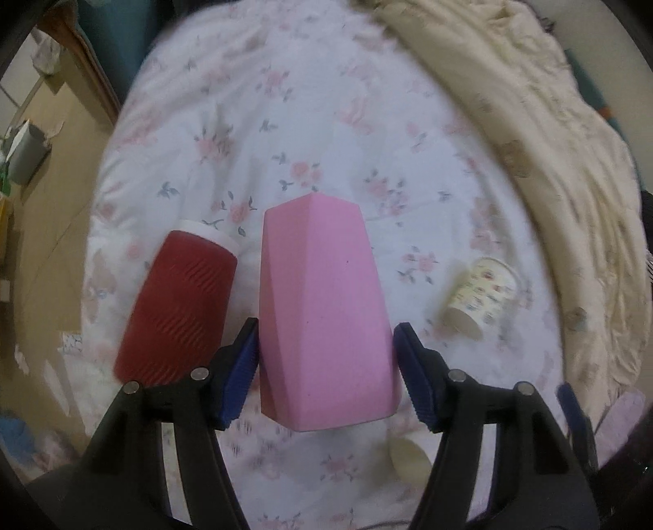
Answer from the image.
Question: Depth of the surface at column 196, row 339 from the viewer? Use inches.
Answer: 5.6 in

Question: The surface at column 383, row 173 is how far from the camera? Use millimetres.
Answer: 256 mm

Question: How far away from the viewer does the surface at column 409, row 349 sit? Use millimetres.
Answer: 90 mm

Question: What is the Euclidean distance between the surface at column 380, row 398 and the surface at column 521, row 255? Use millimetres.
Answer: 320 mm

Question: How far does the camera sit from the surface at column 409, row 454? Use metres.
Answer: 0.186 m

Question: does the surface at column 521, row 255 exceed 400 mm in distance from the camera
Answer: Nope

